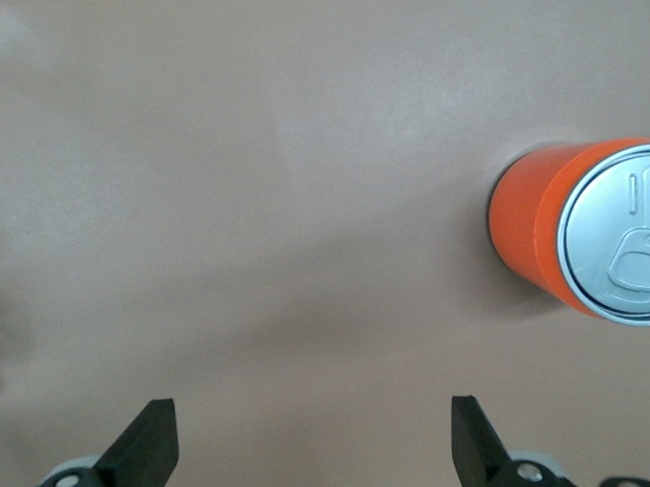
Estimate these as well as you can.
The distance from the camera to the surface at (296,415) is 26.7 inches.
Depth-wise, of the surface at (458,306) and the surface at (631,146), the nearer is the surface at (631,146).
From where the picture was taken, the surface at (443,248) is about 24.4 inches away.
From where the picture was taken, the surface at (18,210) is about 26.0 inches away.
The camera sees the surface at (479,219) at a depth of 24.0 inches.
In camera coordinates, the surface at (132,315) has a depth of 26.5 inches.
